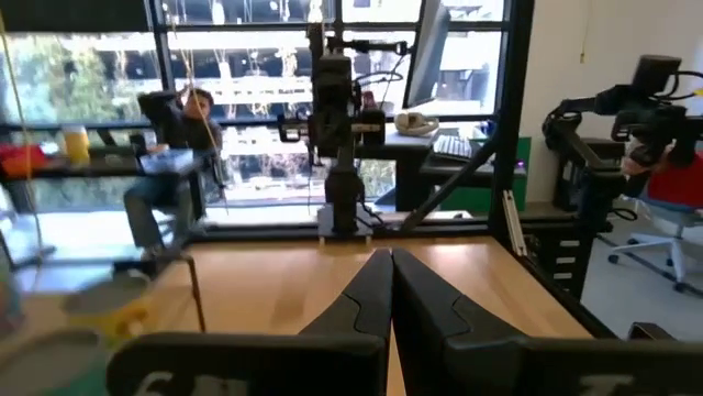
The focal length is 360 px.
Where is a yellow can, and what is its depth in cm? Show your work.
Pixel: (77, 143)
Opposite edges: (74, 127), (78, 164)
Apparent size = √((78 - 74)² + (164 - 127)²) = 37 px
Physical size ≈ 21.8 cm
Distance from the camera = focal length · physical size / apparent size = 360 · 21.8 / 37 = 212.1 cm
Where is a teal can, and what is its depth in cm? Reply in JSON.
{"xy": [57, 364], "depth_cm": 22.4}
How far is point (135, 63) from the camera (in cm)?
312.8
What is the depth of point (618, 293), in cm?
211.4
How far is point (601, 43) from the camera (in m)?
2.838
